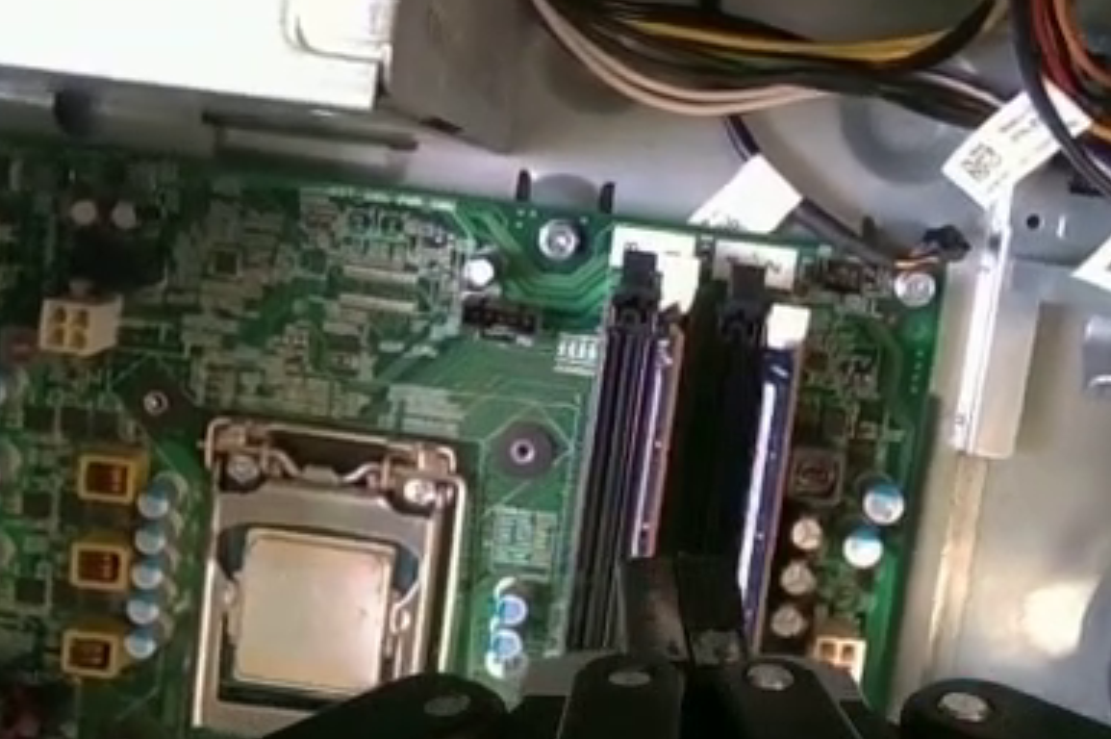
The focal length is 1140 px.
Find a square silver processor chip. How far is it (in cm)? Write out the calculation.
Pixel: (313, 596)
Edges: (301, 690), (321, 535)
Apparent size = sqrt((321 - 301)^2 + (690 - 535)^2) = 156 px
Real size: about 3.3 cm
Distance from the camera = focal length * real size / apparent size = 1140 * 3.3 / 156 = 24.1 cm
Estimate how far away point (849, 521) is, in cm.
23.0
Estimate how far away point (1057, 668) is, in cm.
25.6
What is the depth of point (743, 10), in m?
0.232
